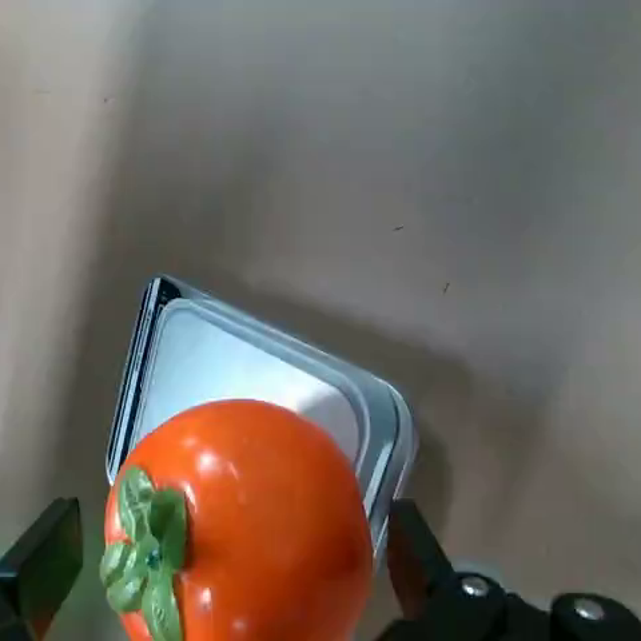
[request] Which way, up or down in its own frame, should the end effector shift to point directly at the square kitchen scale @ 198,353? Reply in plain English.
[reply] You'd move up.
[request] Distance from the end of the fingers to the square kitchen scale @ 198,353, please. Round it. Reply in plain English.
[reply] About 10 centimeters.
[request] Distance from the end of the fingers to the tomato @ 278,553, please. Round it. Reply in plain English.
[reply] About 2 centimeters.
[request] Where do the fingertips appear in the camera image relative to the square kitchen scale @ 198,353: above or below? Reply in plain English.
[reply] The fingertips appear below the square kitchen scale @ 198,353 in the camera image.
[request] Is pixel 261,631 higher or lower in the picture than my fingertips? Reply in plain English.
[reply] Pixel 261,631 is lower in the picture.
